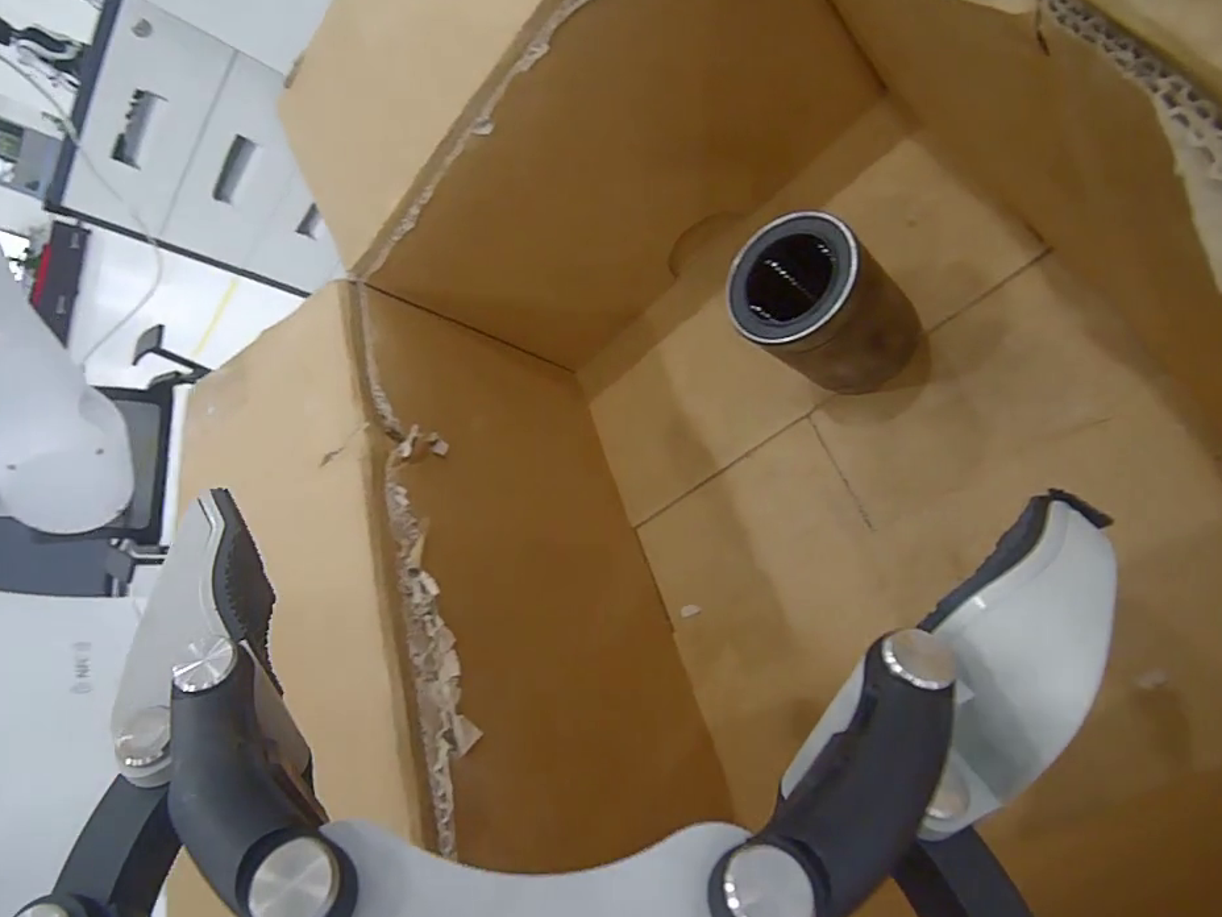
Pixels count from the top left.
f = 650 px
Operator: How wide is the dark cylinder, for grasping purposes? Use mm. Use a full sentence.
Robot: The dark cylinder is roughly 49 mm across.
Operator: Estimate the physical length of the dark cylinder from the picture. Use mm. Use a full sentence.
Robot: Physically, the dark cylinder is about 80 mm in length.
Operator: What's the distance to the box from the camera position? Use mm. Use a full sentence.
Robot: Seen from the camera, the box lies at a depth of 305 mm.
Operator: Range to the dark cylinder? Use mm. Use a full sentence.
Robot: In this image, the depth of the dark cylinder is roughly 259 mm.
